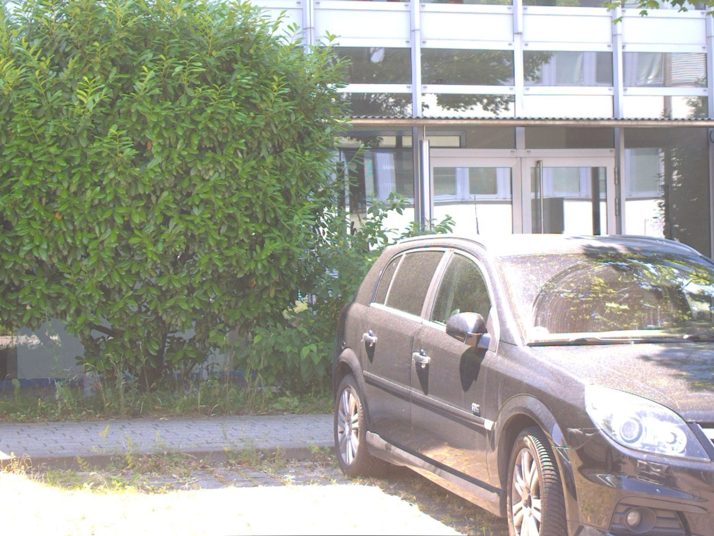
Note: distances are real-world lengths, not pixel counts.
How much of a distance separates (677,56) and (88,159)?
8.53 meters

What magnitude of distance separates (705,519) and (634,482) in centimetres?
30

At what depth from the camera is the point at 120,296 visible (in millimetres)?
12158

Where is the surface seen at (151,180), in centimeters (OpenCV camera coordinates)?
(-154, -65, 1144)

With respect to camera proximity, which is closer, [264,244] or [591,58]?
[264,244]

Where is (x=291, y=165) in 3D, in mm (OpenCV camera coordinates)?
(-521, -815, 12226)

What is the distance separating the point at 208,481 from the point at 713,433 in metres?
4.21

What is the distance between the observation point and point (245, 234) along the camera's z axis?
12.0m

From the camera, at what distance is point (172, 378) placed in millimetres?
13142

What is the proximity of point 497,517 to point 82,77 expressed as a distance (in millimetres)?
5812

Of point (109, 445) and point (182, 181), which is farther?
point (182, 181)

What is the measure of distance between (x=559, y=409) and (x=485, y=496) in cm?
93

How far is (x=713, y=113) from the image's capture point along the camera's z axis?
17863 mm

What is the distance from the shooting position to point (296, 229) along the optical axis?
40.0 ft

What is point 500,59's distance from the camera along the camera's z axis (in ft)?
57.2

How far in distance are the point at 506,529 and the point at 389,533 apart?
693 mm

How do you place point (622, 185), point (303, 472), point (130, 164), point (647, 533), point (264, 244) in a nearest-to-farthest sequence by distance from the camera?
point (647, 533), point (303, 472), point (130, 164), point (264, 244), point (622, 185)

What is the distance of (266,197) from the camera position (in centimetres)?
1195

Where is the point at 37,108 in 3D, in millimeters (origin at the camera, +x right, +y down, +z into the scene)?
(-2390, -1188, 11431)

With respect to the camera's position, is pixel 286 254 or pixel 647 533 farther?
pixel 286 254

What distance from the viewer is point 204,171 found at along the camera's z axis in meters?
11.7

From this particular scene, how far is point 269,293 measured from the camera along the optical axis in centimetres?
1245

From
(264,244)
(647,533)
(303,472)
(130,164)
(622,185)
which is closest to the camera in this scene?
(647,533)
